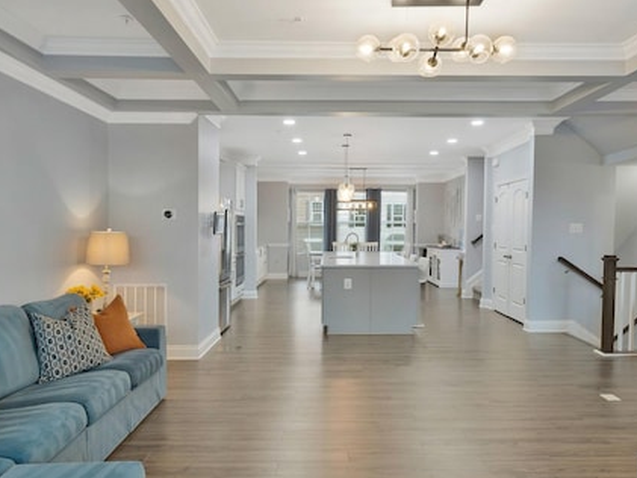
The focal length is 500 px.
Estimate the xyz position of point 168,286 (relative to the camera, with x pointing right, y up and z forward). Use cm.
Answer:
(-166, -54, 568)

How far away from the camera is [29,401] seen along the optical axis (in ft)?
9.49

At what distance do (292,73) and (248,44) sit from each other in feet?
1.31

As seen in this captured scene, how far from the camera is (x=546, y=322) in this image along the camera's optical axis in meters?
6.81

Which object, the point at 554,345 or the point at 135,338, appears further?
the point at 554,345

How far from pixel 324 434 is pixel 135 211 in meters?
3.45

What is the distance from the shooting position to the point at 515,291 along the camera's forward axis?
764cm

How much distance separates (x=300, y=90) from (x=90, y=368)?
329 cm

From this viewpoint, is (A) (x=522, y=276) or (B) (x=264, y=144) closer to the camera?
(A) (x=522, y=276)

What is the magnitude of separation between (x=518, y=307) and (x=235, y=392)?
4877 millimetres

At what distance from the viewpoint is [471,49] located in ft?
10.6

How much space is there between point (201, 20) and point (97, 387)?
2.55 metres

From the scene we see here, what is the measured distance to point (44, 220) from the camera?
435 centimetres

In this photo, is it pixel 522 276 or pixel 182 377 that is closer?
pixel 182 377

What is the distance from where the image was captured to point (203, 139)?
5.85 metres

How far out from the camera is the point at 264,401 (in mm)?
4169

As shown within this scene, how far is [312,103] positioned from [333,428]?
3.27 meters

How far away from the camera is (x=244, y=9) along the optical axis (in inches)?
137

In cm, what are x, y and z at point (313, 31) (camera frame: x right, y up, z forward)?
(-3, 154, 381)

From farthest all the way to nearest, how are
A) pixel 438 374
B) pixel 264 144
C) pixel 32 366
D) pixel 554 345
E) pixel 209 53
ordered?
1. pixel 264 144
2. pixel 554 345
3. pixel 438 374
4. pixel 209 53
5. pixel 32 366

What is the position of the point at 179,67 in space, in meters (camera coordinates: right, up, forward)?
(-1.09, 1.34, 4.07)

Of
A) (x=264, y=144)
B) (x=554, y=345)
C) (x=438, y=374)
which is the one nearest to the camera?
(x=438, y=374)

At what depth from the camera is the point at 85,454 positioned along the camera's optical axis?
2844 mm
